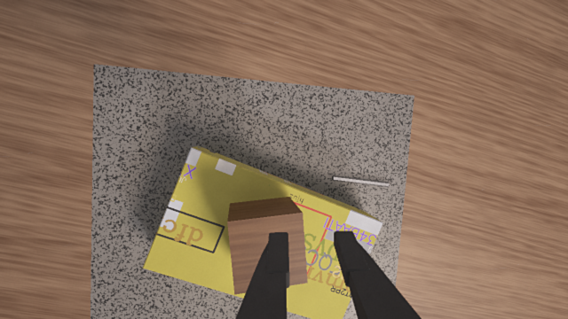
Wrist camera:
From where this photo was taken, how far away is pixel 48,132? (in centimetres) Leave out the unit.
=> 22
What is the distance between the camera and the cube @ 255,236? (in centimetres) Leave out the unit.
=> 17
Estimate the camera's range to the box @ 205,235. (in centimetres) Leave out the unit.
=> 21
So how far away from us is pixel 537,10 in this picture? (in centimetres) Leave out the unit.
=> 29
